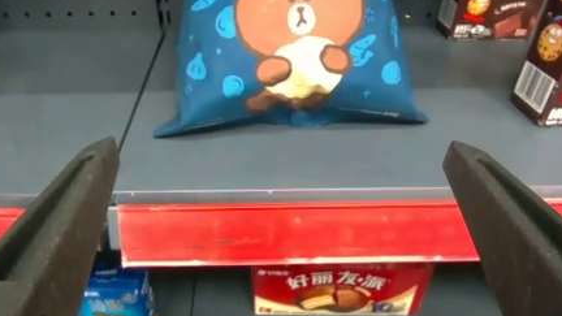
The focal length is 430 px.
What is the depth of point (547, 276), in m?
0.081
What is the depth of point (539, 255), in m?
0.083
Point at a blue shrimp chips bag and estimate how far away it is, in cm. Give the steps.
Pixel: (292, 60)
Opposite edges: (180, 34), (397, 22)
Span in the image = sqrt((397 - 180)**2 + (34 - 22)**2) = 217 px
Actual span ~ 15.0 cm
Distance from the camera = focal length * actual span / span in the image = 430 * 15.0 / 217 = 29.7 cm
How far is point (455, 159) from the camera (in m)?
0.120
